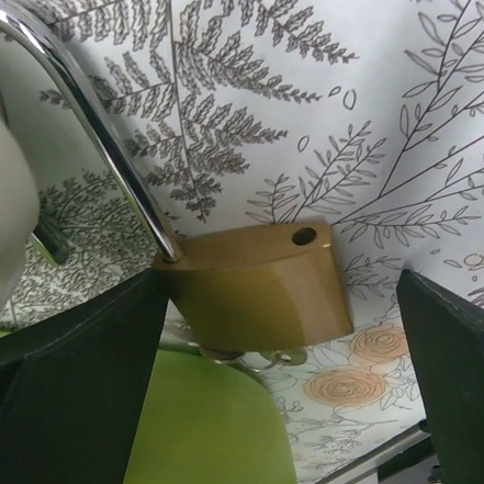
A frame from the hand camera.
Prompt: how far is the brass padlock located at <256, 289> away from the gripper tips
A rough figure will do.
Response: around 2 centimetres

